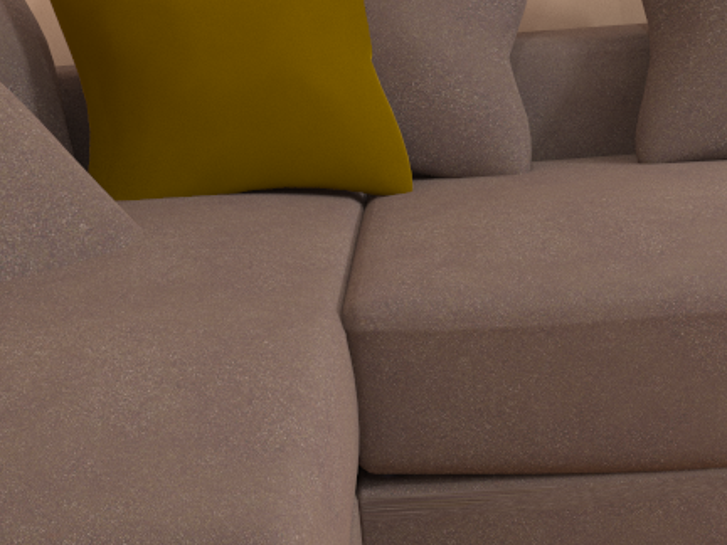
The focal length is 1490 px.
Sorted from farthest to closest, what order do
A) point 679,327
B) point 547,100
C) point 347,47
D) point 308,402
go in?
point 547,100, point 347,47, point 679,327, point 308,402

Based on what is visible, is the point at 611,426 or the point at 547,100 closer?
the point at 611,426

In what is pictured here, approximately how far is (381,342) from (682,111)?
932mm

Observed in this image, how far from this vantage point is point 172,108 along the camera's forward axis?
8.24ft

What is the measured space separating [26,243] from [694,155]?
3.81ft

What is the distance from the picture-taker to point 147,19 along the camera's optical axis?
2551mm

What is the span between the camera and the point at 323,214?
2399mm

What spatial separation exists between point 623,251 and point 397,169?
68 cm

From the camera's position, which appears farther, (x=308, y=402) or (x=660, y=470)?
(x=660, y=470)

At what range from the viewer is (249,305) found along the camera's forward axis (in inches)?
73.3

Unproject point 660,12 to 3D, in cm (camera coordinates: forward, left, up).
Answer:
(264, -53, 46)

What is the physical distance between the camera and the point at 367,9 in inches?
104

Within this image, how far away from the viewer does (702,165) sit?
8.14 ft

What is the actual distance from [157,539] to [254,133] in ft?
4.31

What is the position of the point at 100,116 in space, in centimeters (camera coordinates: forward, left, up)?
(259, 45, 27)

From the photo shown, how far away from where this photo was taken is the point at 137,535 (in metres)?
1.28

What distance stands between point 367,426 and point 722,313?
469mm

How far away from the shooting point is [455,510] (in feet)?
6.33

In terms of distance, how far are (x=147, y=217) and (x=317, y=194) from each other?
14.3 inches

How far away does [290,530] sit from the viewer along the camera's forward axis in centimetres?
129

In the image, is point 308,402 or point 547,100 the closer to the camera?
point 308,402

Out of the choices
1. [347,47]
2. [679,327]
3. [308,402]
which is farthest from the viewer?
[347,47]

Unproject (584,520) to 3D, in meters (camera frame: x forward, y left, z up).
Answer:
(1.92, -0.29, -0.32)
